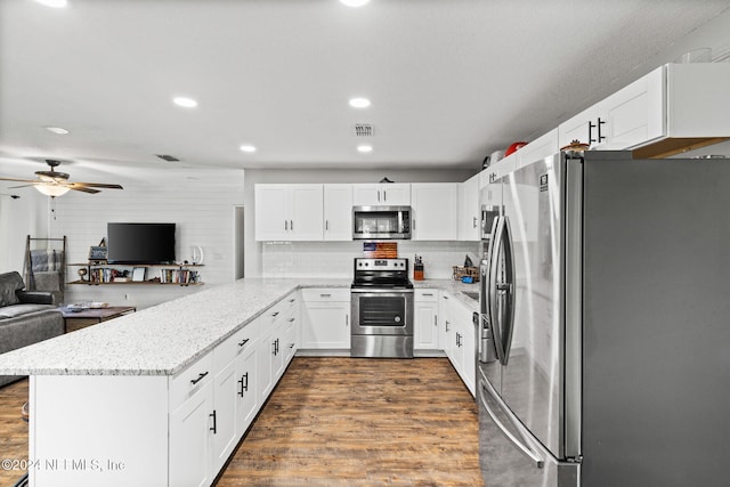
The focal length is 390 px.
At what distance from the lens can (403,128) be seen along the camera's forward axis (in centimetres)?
325

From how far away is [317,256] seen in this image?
5.20 metres

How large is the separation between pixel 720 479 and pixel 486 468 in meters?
0.99

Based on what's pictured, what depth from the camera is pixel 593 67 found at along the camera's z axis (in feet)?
6.94

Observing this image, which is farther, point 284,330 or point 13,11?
point 284,330

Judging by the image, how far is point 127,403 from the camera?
5.23 feet

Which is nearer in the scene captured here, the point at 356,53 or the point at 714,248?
the point at 714,248

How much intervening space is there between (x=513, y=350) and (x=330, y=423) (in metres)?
1.77

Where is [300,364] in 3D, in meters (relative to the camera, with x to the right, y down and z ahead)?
(-0.73, 1.36, 4.37)

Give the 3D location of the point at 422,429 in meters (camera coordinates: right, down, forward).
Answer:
(0.42, 1.37, 2.84)

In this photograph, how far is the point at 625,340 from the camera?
1385mm

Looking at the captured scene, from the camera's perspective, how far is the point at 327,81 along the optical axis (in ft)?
7.52

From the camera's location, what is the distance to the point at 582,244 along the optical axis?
139 centimetres

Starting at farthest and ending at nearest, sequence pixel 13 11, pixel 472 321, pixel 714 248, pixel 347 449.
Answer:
pixel 472 321
pixel 347 449
pixel 13 11
pixel 714 248

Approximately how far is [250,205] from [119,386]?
3.78m

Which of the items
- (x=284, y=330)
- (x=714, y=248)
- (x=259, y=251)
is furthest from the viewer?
(x=259, y=251)

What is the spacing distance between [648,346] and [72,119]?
13.1 feet

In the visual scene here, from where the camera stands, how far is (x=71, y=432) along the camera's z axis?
1.59 m

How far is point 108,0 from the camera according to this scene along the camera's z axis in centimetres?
153

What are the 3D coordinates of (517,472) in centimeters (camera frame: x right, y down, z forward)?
(66, 99, 167)

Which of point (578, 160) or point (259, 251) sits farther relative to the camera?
point (259, 251)

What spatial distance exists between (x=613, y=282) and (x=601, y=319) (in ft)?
0.46

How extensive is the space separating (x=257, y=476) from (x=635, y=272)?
7.33 feet
